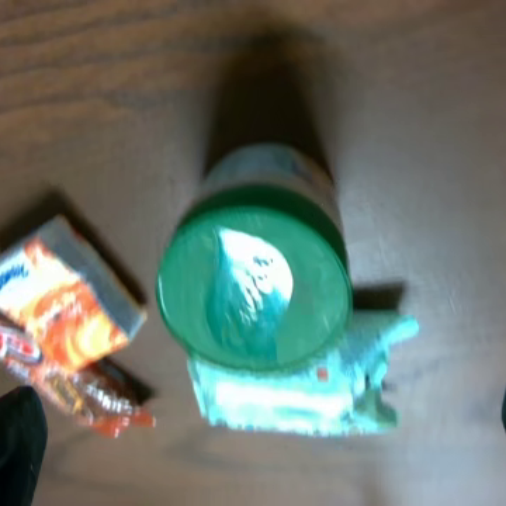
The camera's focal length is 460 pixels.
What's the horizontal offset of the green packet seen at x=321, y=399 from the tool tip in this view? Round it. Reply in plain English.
Measured sideways from the fingers, the position of the green packet seen at x=321, y=399 is 3 centimetres to the right.
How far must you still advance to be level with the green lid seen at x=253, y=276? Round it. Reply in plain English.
In the pointing direction, the distance still to close between the jaws and the green lid seen at x=253, y=276 is 6 centimetres.
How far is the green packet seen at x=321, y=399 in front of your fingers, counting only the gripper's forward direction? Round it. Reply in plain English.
Looking down the gripper's axis, the fingertips are behind the green packet seen at x=321, y=399 by 11 centimetres.
